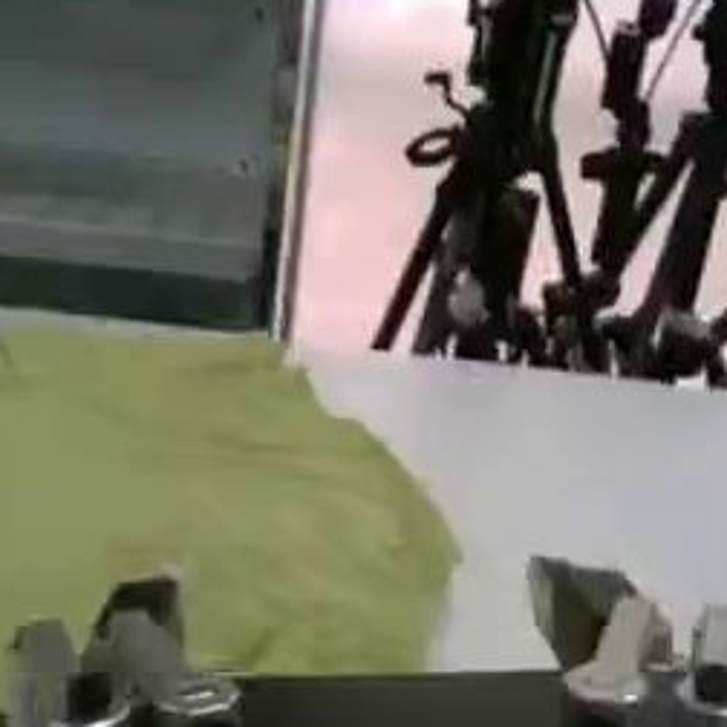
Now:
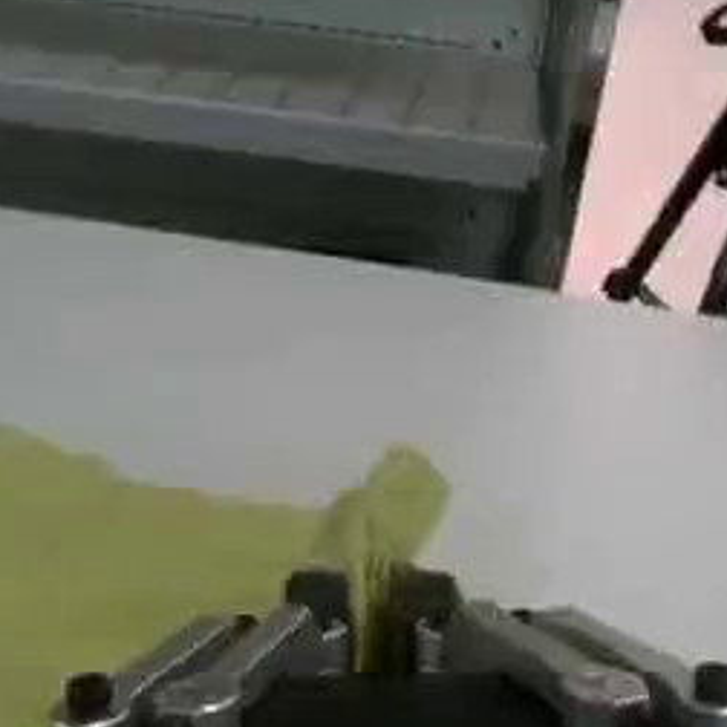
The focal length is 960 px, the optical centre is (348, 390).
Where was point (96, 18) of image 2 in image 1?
out of view
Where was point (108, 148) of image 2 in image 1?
out of view
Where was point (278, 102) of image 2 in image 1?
[40, 213]
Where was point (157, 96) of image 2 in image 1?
out of view
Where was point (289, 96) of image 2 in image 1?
[51, 208]
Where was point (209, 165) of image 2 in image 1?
out of view
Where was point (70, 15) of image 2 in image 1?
out of view
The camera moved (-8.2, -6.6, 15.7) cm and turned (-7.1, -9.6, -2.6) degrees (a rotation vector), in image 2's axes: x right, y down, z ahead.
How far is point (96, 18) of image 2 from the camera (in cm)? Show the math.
Same point in image 1: out of view, so can't triangulate
Estimated depth ~ 108.0 cm
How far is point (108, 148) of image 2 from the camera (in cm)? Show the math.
Same point in image 1: out of view, so can't triangulate
Estimated depth ~ 121.9 cm
